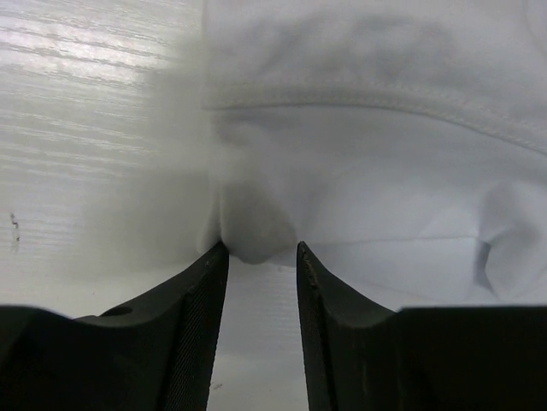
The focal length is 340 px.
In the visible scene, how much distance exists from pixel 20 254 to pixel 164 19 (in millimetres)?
106

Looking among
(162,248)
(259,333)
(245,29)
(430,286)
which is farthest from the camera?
(430,286)

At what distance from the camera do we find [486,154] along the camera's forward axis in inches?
6.67

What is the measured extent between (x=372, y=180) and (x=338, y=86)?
0.047 meters

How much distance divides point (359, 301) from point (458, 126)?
4.72 inches

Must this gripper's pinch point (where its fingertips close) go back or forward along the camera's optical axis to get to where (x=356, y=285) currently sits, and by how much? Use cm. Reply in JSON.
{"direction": "forward", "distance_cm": 2.9}

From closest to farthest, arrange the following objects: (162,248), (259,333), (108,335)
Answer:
(108,335) < (162,248) < (259,333)

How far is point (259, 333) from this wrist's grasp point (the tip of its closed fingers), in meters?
0.052

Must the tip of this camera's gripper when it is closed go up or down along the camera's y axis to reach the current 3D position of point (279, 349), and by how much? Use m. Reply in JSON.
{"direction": "down", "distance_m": 0.058}

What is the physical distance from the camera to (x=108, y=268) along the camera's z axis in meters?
0.141

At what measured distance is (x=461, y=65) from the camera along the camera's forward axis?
0.490ft

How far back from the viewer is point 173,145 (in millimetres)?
132

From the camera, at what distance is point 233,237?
5.84 inches

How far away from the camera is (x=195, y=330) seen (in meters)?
0.086

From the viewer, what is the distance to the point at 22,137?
0.390 feet

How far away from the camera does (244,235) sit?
0.150 m

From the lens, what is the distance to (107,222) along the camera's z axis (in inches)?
5.32

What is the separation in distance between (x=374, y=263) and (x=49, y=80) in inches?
6.39

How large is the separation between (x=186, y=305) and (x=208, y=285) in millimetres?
22

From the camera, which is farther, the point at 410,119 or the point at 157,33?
the point at 410,119

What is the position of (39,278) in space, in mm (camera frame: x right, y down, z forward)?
(-96, 29, 136)

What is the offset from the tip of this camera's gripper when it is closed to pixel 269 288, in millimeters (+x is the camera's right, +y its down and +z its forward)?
(4, 23, 15)

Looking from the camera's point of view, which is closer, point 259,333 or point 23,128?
point 23,128

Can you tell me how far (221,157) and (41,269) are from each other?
0.086 metres

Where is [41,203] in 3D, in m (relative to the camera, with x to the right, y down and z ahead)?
(-0.089, -0.002, 0.127)

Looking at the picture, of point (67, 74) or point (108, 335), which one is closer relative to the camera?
point (108, 335)

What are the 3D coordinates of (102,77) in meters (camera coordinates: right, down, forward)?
(-0.061, -0.047, 0.119)
